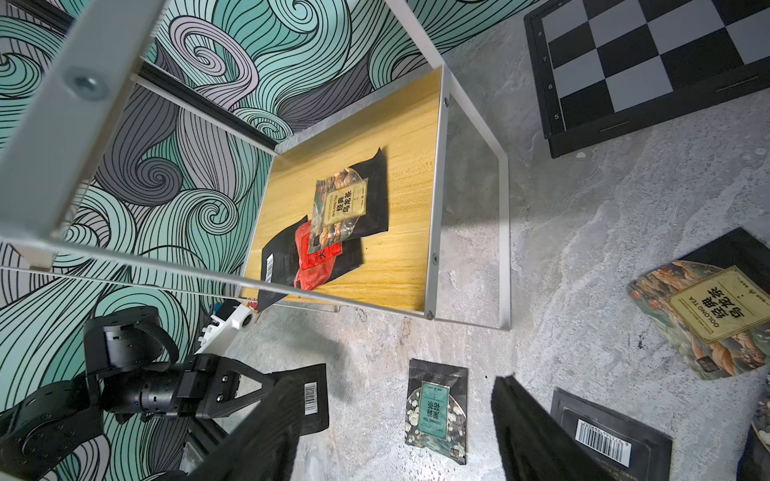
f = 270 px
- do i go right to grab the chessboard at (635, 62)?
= Yes
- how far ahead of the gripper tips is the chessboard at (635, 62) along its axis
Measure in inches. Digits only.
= 9.1
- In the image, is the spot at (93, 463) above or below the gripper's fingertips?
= Below
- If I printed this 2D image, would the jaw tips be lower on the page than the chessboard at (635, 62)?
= Yes
